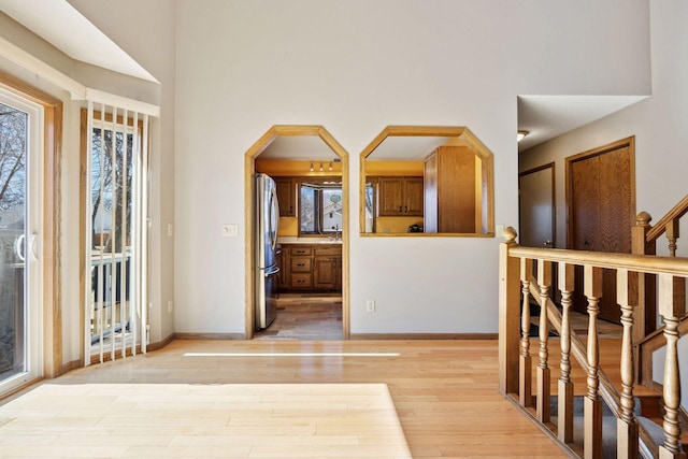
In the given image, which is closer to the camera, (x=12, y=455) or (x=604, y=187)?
(x=12, y=455)

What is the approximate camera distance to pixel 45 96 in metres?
2.28

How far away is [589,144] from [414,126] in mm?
2418

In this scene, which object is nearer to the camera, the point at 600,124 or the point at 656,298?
the point at 656,298

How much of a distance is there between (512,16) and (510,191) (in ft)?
5.52

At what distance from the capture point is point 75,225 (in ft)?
8.28

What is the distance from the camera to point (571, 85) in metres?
3.22

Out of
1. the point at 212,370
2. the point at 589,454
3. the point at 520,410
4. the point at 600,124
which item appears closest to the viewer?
the point at 589,454

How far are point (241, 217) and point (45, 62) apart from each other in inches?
67.8

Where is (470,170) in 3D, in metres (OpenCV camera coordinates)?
(1.69, -0.79, 4.46)

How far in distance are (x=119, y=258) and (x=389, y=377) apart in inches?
90.3

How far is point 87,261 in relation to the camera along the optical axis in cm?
246

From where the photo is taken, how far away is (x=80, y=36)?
220 cm

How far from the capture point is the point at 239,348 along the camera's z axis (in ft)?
9.62

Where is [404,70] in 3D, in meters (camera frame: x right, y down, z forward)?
(0.58, -1.52, 3.18)

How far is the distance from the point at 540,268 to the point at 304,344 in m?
2.09

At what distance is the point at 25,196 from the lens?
225 cm

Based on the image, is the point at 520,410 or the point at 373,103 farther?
the point at 373,103

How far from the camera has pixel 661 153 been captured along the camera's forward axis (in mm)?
3189

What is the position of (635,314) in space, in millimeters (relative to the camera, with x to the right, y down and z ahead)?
(2255, 656, 2574)

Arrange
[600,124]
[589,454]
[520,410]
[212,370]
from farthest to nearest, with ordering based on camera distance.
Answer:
[600,124], [212,370], [520,410], [589,454]

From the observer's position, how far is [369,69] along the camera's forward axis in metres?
3.18

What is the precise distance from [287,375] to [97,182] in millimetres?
2050
